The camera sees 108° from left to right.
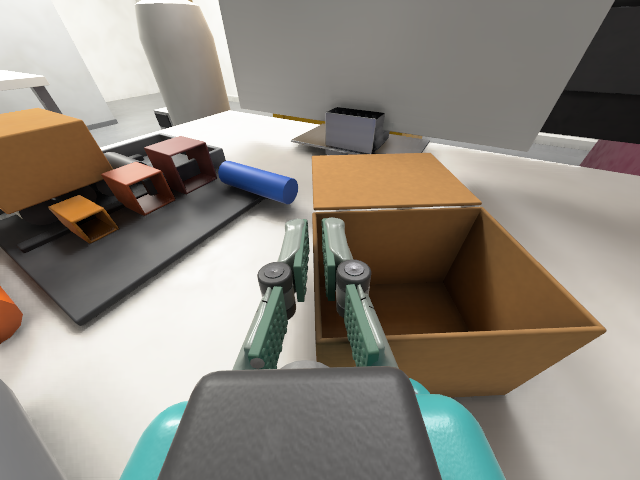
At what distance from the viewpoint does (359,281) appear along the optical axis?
9.6 cm

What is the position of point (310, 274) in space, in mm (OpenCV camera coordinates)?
(-10, 36, 247)

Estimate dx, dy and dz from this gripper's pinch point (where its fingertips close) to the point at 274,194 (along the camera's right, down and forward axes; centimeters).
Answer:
(-5.8, -6.6, 17.6)

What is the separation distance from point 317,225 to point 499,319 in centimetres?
14.3

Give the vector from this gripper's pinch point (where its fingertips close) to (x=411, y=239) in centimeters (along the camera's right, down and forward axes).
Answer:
(7.8, -0.6, 5.8)

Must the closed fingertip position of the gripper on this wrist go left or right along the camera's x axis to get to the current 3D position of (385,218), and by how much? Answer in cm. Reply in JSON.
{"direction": "right", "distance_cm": 5.3}

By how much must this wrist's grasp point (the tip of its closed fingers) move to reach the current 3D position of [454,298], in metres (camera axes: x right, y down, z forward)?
(0.126, 0.048, 0.078)

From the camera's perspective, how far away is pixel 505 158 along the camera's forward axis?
465 mm

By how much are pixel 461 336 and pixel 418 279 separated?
13.2cm

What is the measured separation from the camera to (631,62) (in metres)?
0.453

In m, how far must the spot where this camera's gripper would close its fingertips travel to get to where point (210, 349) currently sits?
0.130

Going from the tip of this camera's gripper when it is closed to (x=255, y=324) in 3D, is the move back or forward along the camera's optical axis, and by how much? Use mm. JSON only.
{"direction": "back", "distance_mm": 55}

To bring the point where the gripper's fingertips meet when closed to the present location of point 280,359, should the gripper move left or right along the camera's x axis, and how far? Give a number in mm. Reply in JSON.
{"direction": "left", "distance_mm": 28}

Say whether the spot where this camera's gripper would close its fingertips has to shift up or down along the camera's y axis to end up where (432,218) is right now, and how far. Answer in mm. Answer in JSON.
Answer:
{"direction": "up", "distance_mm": 22}

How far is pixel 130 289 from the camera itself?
0.226 meters

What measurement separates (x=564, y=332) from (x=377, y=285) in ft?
0.451

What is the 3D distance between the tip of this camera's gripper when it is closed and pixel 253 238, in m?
0.174

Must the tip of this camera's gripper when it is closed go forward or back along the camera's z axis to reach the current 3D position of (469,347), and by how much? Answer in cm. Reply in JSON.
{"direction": "back", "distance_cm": 2.7}

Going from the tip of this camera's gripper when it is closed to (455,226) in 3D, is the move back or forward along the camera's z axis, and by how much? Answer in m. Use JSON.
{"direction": "forward", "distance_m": 0.051}

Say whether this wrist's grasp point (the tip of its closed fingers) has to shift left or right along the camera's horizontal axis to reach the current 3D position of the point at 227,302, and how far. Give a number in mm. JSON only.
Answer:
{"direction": "left", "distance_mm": 85}
